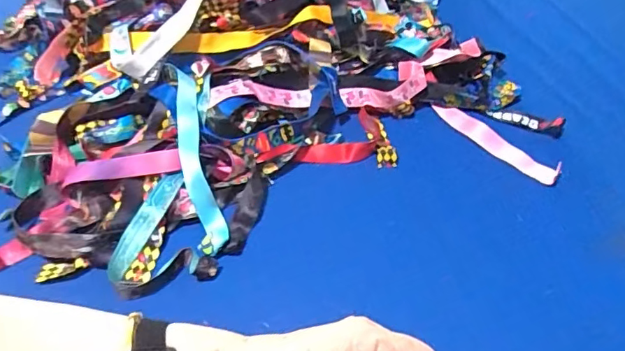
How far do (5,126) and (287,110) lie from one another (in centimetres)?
30.2

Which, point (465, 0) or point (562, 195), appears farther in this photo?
point (465, 0)

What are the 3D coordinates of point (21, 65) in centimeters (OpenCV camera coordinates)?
(-34.4, -13.0, 59.2)

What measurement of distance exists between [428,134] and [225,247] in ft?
0.870

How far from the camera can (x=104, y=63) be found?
0.557 meters

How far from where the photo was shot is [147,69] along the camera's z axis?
0.517 meters

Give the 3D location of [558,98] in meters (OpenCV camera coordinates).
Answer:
(0.307, -0.095, 0.623)

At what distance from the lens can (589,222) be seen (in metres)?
0.507

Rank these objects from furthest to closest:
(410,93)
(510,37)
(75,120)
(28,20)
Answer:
(510,37), (28,20), (410,93), (75,120)

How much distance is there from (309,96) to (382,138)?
3.74 inches

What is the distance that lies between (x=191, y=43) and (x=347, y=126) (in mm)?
195

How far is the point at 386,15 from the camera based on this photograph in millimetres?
651

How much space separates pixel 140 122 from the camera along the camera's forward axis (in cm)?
50.5

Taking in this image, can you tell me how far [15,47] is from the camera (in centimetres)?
62.4

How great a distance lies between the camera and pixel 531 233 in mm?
495

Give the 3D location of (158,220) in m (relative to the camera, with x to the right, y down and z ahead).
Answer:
(-0.138, 0.040, 0.449)

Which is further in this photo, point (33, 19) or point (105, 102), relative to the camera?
point (33, 19)

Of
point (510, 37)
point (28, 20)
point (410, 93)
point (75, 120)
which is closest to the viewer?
point (75, 120)

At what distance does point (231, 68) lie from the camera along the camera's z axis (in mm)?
534

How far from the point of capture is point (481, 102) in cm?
59.7

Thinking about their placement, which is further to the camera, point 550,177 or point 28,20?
point 28,20

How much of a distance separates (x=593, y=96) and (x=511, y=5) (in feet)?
0.790

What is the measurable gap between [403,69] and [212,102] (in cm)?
22.6
